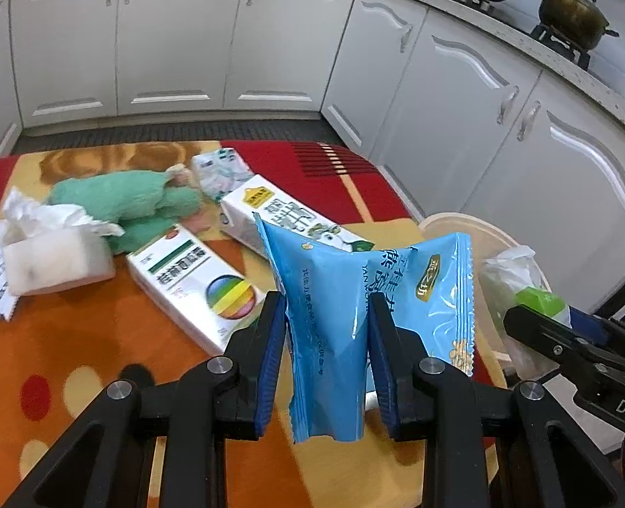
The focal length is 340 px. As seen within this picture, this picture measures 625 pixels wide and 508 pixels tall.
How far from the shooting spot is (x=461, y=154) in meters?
0.825

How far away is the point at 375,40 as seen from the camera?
1039 millimetres

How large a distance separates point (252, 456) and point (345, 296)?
0.443 ft

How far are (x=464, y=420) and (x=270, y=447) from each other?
0.158m

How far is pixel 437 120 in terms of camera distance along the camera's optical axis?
2.875 feet

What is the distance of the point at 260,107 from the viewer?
1.370 metres

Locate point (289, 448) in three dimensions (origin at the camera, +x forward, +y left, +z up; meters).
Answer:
(0.183, 0.015, -0.120)

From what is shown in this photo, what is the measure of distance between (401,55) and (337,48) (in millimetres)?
440

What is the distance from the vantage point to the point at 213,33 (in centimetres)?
102.8

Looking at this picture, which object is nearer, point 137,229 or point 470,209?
point 137,229

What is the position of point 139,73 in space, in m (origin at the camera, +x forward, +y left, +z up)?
(1.034, 0.676, 0.675)

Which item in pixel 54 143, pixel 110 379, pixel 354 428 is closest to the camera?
pixel 354 428

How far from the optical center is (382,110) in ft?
3.594

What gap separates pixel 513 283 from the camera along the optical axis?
0.163m

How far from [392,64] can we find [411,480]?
1.148m

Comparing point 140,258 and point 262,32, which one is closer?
point 140,258

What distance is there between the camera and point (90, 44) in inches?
33.36

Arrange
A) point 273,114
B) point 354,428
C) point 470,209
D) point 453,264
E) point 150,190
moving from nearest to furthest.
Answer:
point 354,428 < point 453,264 < point 150,190 < point 470,209 < point 273,114

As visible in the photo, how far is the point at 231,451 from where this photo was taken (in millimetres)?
174

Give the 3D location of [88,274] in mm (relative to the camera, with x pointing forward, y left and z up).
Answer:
(158, 125, -14)

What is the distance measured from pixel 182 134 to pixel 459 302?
4.359ft

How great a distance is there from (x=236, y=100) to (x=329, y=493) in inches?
56.06
